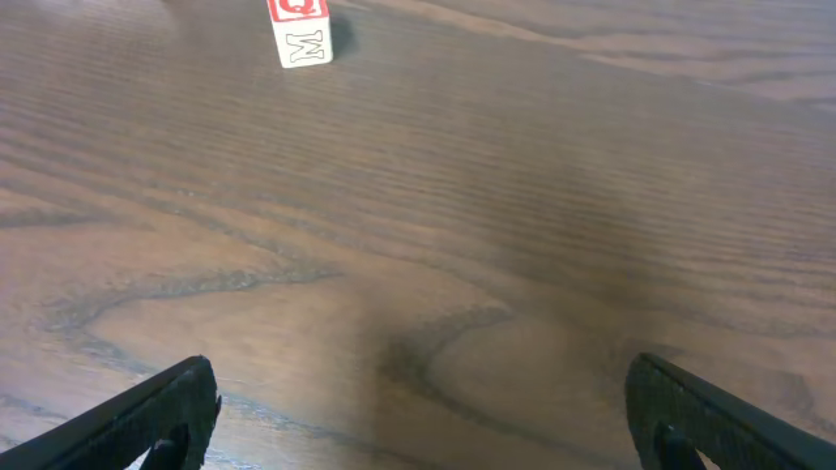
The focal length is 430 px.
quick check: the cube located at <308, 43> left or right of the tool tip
Left.

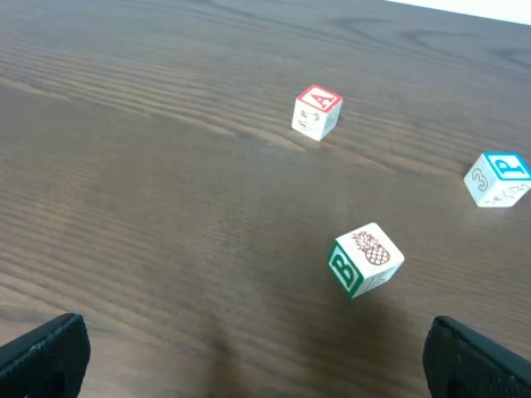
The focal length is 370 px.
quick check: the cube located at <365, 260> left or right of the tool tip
Right.

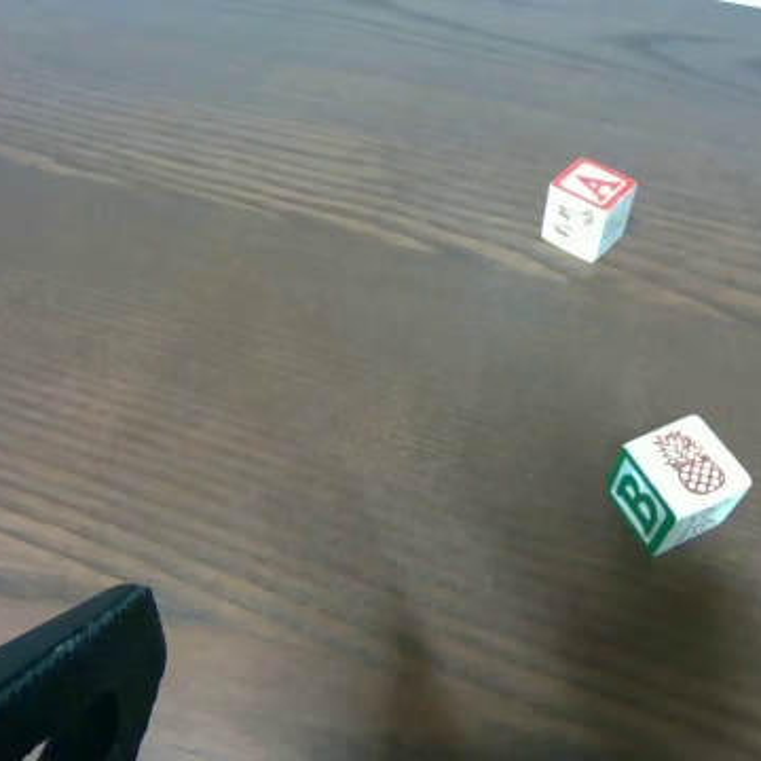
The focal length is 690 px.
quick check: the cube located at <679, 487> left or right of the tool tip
Right.

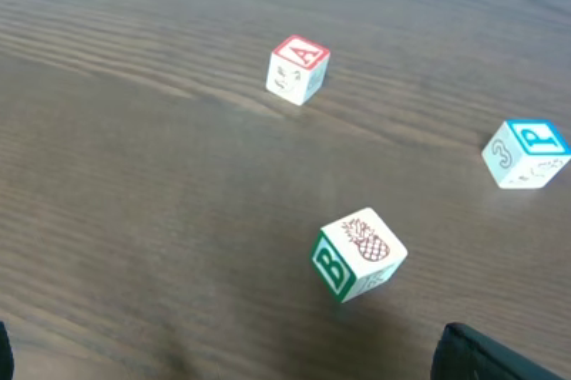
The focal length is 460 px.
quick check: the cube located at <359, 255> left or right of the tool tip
Right.

